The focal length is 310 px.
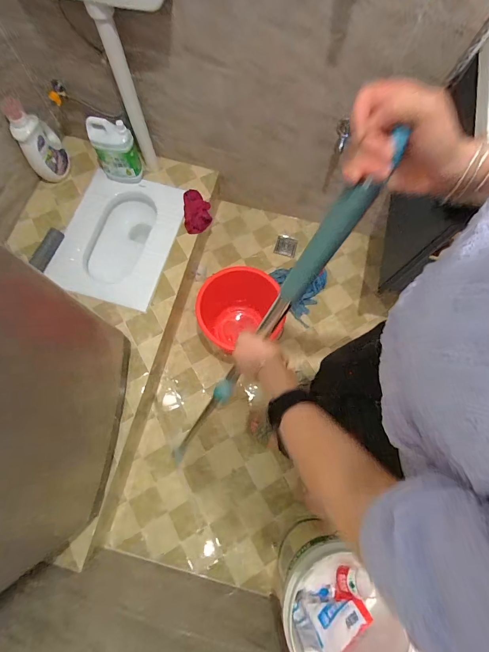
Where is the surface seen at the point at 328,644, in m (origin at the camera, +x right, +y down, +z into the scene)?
(0.201, 0.764, 0.733)

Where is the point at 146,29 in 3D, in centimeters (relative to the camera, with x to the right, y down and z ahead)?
(-25.6, -77.8, 80.3)

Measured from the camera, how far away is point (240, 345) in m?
0.491

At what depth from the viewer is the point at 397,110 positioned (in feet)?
0.837

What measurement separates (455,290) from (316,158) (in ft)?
3.477

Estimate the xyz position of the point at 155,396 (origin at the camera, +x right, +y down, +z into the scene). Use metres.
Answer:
(-0.341, 0.270, 1.173)

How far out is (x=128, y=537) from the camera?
3.397ft

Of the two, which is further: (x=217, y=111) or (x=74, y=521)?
(x=217, y=111)

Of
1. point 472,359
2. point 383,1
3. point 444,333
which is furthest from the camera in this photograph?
point 383,1

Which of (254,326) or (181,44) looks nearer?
(181,44)

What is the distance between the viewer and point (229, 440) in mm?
1134

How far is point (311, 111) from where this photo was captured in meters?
0.917

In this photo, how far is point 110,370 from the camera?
1.054 metres

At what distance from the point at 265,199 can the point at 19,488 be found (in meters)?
1.322

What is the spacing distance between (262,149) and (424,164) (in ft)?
2.907

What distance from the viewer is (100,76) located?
101.8 cm

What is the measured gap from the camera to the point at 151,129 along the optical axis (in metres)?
1.141

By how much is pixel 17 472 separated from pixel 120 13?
125.8 cm

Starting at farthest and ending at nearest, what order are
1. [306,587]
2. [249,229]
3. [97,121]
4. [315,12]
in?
1. [249,229]
2. [97,121]
3. [306,587]
4. [315,12]

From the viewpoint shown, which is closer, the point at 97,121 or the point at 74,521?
the point at 74,521

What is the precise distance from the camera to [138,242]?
4.508ft

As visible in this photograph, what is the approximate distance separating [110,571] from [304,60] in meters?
1.549

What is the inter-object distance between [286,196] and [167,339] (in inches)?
30.03
